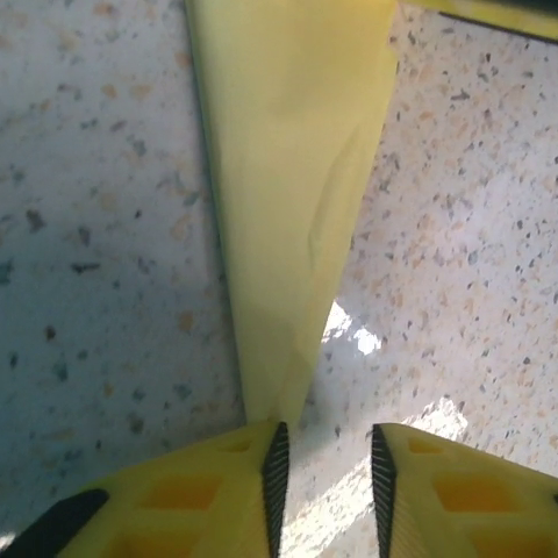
1. Relative to the gripper, where exactly is the paper at (295, 74): left/right, above/below, ahead/behind in mm? Roughly is fine.
7 to the left, then 68 up, then 25 forward
